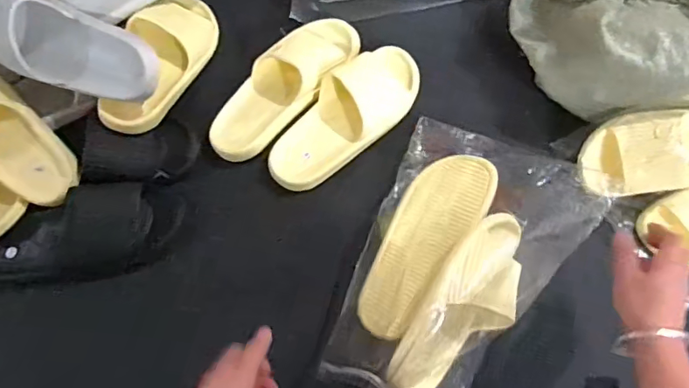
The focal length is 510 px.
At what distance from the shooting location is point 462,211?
2.006ft

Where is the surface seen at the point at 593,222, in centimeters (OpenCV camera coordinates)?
(29.1, 3.3, 56.6)

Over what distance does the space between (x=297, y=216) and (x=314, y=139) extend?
0.366 feet

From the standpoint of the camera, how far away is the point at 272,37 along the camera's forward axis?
80.3 cm

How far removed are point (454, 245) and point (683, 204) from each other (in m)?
0.312

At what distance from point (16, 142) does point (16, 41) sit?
12.9 cm

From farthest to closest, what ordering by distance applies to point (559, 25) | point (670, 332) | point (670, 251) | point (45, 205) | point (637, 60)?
point (45, 205) → point (559, 25) → point (637, 60) → point (670, 251) → point (670, 332)

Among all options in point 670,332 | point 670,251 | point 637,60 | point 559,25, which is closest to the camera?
point 670,332

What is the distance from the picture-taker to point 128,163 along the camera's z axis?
0.717 metres

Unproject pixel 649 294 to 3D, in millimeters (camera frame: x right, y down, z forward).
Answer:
(281, 93, 442)

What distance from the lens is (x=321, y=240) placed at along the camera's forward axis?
699 mm

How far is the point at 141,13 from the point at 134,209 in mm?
277

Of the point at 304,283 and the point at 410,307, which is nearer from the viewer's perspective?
the point at 410,307

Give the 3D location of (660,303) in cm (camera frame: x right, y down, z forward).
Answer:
(28.8, 10.0, 43.6)

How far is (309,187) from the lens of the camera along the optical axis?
2.348 feet

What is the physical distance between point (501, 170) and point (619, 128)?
6.42 inches

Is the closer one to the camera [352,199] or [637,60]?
[637,60]

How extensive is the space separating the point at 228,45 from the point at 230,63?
1.39 inches

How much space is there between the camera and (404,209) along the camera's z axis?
64.4 cm

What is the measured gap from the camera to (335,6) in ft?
2.545

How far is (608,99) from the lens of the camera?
0.625 meters

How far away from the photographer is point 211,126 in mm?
738

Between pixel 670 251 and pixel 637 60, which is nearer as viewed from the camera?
pixel 670 251
